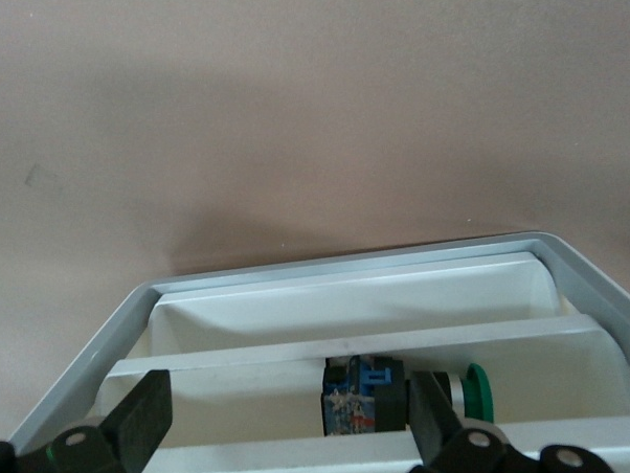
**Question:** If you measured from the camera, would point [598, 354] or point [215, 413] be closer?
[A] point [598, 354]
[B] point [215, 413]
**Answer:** A

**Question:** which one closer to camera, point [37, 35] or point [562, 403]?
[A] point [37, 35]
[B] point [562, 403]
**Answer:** B

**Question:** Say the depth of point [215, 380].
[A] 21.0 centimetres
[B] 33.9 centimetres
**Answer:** A

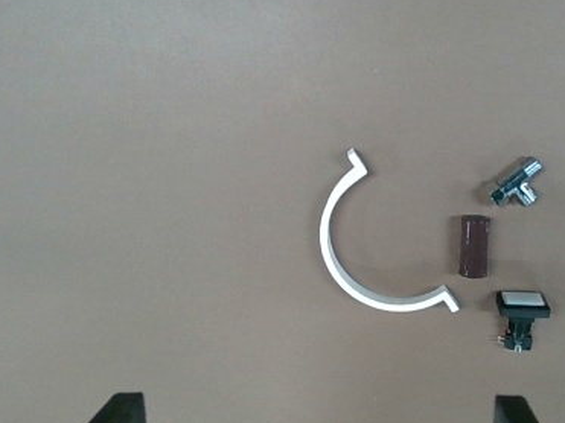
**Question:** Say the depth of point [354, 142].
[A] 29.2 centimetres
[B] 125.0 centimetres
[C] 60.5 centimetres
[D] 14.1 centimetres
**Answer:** C

